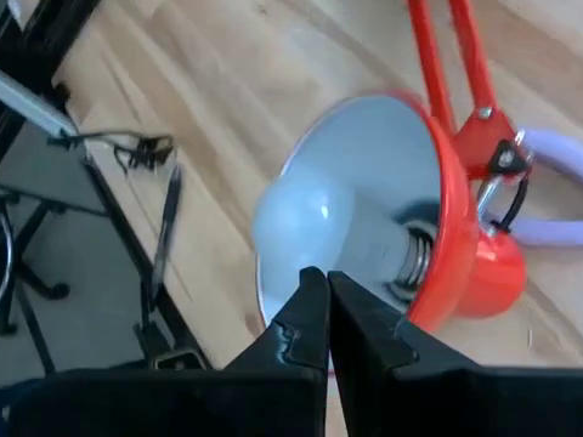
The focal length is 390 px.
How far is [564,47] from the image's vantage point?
23.6 centimetres

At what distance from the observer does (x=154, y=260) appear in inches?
14.78

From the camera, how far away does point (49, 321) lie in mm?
1696

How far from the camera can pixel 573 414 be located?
0.04 metres

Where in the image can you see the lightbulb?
(313, 233)

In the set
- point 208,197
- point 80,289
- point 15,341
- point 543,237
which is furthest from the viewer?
point 15,341

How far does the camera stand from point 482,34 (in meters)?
0.26

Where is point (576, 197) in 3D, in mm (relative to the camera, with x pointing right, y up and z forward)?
(164, 12, 225)

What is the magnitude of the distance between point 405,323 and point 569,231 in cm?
19.4

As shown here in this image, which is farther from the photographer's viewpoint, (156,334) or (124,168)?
(124,168)

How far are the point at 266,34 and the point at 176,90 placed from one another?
0.11 meters

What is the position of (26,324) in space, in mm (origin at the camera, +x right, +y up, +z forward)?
(-1205, -482, 1776)

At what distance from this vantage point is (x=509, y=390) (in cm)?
3.5

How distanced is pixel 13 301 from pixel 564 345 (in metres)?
2.20

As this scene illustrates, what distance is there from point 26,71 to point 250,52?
1.033ft

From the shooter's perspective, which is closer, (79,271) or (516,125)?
(516,125)

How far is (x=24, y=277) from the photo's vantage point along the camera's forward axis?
1.75 metres

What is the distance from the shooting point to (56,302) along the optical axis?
5.528 feet
